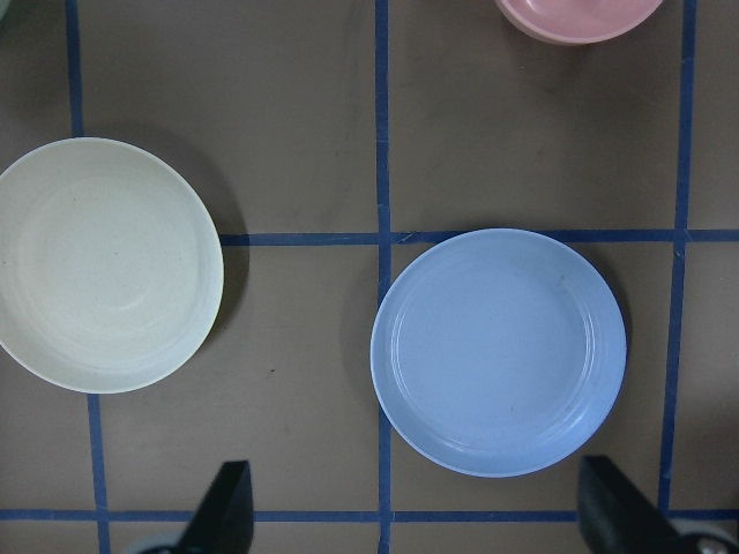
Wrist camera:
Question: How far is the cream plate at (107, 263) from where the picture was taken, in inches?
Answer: Around 17.3 inches.

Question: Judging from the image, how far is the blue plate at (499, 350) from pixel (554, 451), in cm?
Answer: Around 9.6 centimeters.

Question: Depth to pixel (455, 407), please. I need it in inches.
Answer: Around 17.7 inches.

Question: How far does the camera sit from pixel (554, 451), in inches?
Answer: Around 17.4 inches.

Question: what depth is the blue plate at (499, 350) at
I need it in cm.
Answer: Around 44.5 centimeters.

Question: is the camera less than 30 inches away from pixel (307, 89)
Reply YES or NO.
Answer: YES.

